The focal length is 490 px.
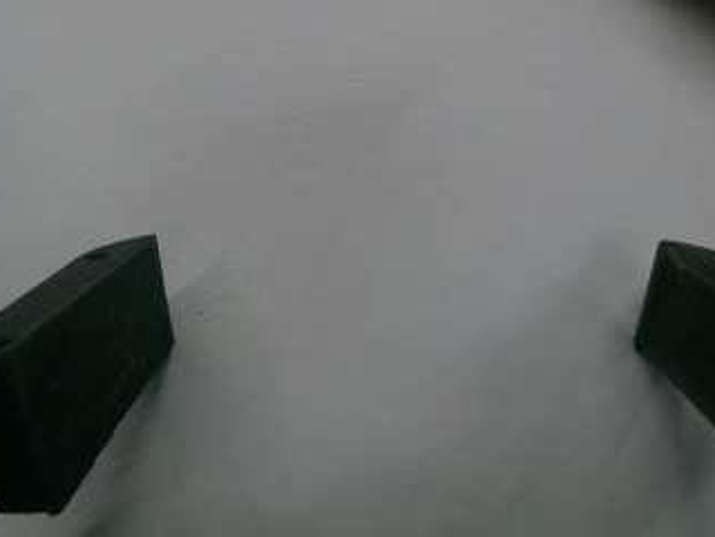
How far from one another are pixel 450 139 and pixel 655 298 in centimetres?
5.9

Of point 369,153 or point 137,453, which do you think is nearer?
point 137,453

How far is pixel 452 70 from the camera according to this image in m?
0.127

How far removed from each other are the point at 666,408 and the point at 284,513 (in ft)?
0.246

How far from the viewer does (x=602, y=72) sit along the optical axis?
126mm

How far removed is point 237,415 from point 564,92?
0.362 feet

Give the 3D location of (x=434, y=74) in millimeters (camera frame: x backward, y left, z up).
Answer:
(-127, -20, 51)

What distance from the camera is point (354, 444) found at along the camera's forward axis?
9.0 centimetres

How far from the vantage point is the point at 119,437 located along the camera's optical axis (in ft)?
0.299

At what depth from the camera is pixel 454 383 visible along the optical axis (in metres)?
0.094

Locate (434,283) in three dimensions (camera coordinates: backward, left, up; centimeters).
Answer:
(-10.3, -1.6, -0.3)

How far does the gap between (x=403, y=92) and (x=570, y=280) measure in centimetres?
6.2

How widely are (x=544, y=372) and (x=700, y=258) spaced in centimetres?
3.5

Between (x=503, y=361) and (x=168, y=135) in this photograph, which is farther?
(x=168, y=135)

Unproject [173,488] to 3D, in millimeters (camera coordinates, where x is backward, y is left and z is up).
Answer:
(-87, 33, -39)

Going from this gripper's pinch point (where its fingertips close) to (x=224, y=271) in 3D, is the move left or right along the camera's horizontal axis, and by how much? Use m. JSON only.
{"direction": "left", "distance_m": 0.037}

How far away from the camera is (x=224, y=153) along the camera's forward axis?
11.7 centimetres

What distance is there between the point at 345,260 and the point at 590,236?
0.182 ft

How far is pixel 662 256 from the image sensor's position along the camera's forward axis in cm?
7.9

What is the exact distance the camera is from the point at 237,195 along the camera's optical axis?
112mm

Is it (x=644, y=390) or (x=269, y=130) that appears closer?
(x=644, y=390)

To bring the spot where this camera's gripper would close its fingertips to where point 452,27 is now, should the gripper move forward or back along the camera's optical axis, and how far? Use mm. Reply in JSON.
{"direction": "forward", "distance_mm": 26}

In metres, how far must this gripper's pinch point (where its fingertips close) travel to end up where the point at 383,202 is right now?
0.011

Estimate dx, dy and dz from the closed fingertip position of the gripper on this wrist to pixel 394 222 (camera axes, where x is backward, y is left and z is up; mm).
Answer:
(-1, 0, 6)

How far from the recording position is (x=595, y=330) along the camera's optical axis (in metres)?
0.098
